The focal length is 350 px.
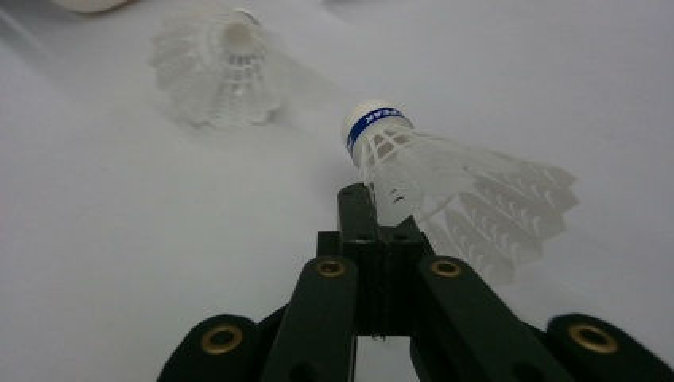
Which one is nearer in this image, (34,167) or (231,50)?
(34,167)

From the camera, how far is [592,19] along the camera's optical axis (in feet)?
0.776

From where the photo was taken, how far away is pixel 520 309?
0.430 feet

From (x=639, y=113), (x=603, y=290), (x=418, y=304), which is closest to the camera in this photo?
(x=418, y=304)

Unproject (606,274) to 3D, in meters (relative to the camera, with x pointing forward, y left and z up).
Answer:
(0.140, -0.110, -0.034)

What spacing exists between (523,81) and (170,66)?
0.714 feet

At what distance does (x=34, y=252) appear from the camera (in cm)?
15.2

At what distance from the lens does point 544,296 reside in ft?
0.447

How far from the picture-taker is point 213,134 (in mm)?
188

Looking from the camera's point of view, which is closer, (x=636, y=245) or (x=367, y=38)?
(x=636, y=245)

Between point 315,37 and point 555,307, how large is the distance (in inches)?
8.05

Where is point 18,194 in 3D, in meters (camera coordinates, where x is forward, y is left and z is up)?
(0.169, 0.157, -0.002)

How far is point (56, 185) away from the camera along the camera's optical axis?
0.563 ft

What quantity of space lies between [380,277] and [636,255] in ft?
0.440

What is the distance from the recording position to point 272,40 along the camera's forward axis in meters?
0.232

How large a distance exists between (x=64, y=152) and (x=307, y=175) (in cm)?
13.3

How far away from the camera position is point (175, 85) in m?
0.210

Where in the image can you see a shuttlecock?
[445, 179]
